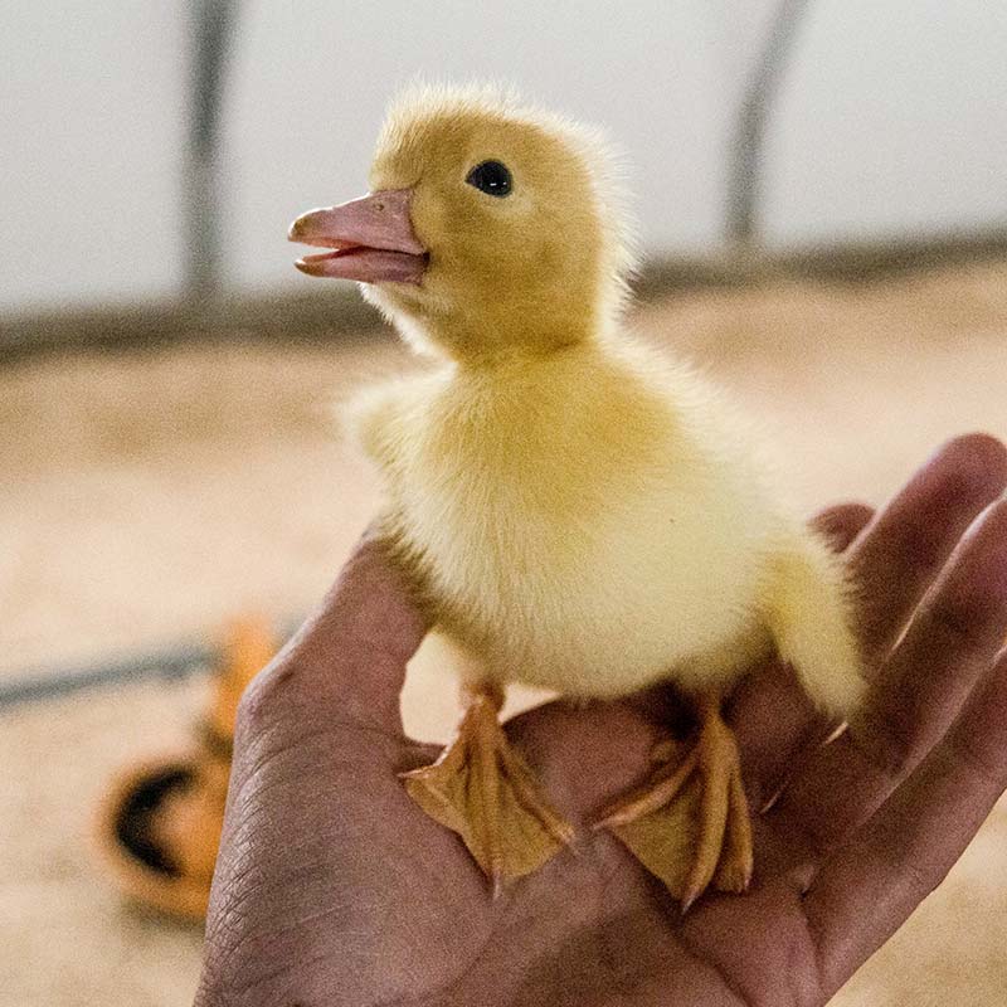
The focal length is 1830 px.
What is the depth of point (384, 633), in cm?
24.0
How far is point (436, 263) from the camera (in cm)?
22.5
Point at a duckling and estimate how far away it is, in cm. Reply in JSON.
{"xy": [567, 477], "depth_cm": 21.9}
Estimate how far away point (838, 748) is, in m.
0.251
